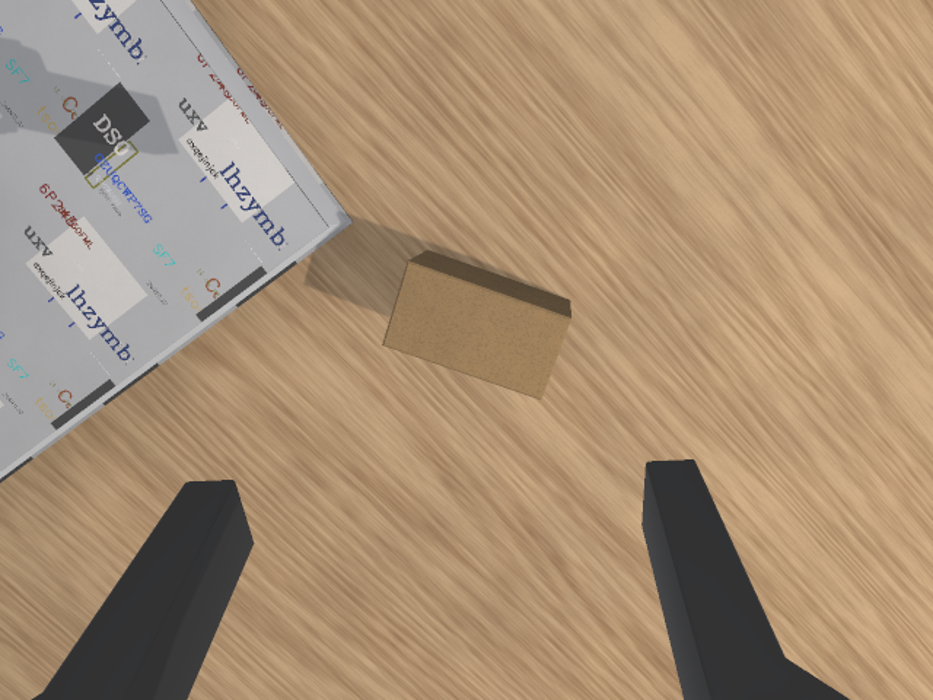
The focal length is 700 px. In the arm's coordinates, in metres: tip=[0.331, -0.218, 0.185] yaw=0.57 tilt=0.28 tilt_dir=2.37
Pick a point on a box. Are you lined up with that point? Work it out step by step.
Box: at (478, 323)
Spot straight below the gripper: (505, 332)
Offset right in the picture: about -0.010 m
Offset up in the picture: about 0.004 m
Picture right, in the arm's axes = (cos(yaw), sin(yaw)) = (cos(0.57), sin(0.57)) = (0.842, 0.540)
Picture up, in the arm's axes = (-sin(yaw), cos(yaw)) = (-0.540, 0.842)
Move = offset right * picture right + offset up * picture up = -0.010 * (0.842, 0.540) + 0.004 * (-0.540, 0.842) = (-0.011, -0.002) m
Target = tip + move = (0.331, -0.218) + (-0.011, -0.002) = (0.320, -0.220) m
Distance to move = sqrt((-0.011)^2 + (-0.002)^2) = 0.011 m
Lined up (within 0.02 m)? 0.011 < 0.02, so yes
